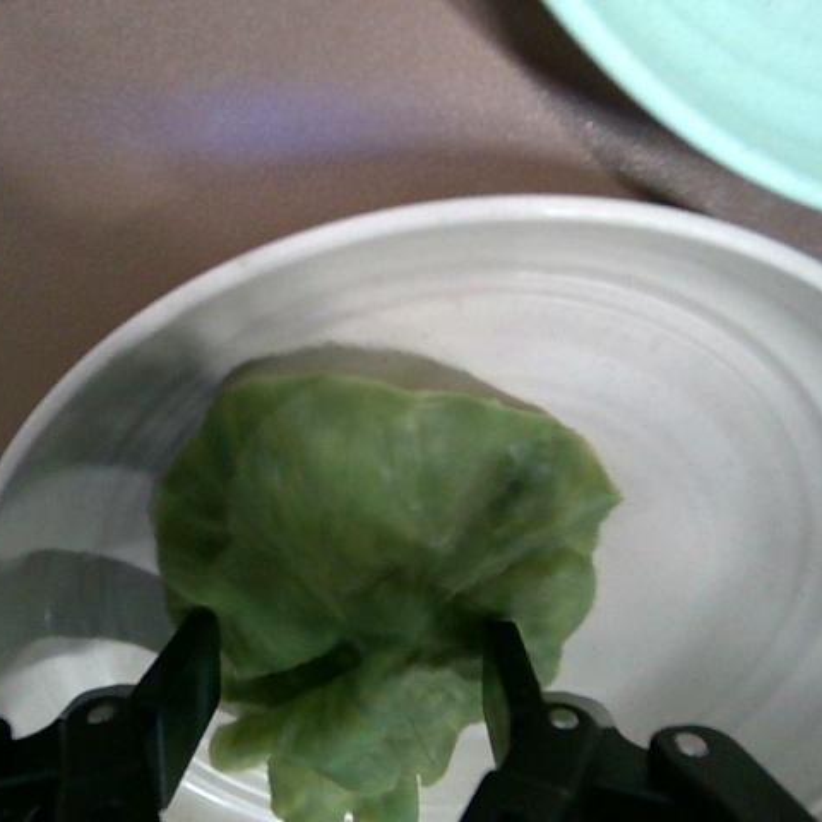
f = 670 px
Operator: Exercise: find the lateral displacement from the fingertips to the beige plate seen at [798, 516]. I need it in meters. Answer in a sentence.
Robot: Centering the tool tip on the beige plate seen at [798, 516] calls for a sideways translation of 0.096 m to the right.
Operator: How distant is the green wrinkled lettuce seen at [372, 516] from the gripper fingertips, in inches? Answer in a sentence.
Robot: The gap between the jaw tips and the green wrinkled lettuce seen at [372, 516] is about 2.5 in.
